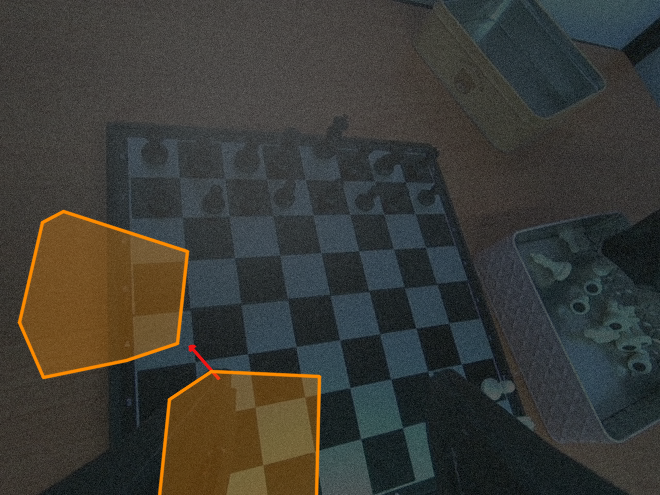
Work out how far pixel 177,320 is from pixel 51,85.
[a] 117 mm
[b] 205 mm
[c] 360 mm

b

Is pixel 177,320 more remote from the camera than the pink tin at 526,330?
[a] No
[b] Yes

a

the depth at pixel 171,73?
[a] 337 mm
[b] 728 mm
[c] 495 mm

a

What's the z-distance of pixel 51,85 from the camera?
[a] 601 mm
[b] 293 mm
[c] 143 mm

b

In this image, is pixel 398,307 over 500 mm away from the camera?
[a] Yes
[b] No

b

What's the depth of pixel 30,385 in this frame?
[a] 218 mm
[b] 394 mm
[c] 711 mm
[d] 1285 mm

a

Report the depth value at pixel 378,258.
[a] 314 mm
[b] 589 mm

a

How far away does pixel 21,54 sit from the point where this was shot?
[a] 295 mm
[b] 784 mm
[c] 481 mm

a

